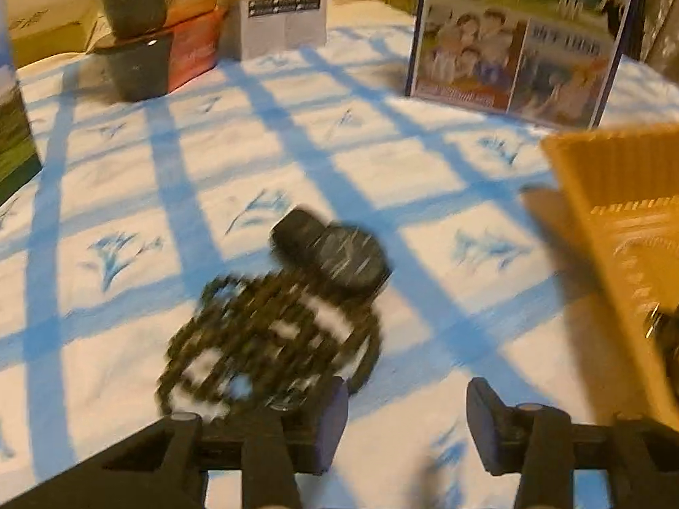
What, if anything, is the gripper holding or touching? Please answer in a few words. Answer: Nothing appears to be held.
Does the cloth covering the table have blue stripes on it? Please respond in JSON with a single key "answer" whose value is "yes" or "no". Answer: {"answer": "yes"}
hey which is further back, the black wristwatch at 347,253 or the yellow ribbed tray at 623,174 Answer: the yellow ribbed tray
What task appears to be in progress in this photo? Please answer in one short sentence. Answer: The gripper appears to be moving over a table to pick up or sort small personal items.
